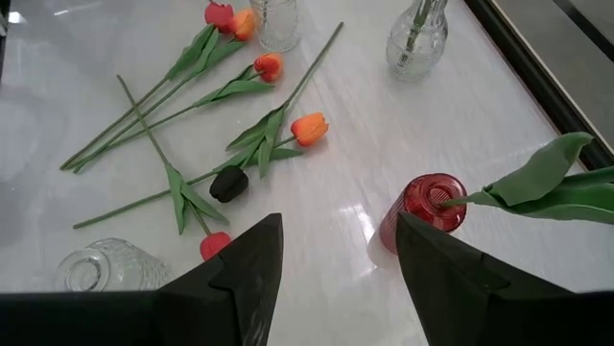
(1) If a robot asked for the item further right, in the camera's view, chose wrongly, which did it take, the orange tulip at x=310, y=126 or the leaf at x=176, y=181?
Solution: the leaf
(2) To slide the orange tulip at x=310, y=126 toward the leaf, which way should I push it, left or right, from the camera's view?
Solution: left
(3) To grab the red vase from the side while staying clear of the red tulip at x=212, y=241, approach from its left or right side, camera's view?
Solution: right
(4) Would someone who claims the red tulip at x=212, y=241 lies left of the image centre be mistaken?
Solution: no
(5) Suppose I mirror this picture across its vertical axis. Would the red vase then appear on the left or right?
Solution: left
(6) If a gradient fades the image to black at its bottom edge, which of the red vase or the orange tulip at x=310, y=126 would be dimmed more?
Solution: the red vase
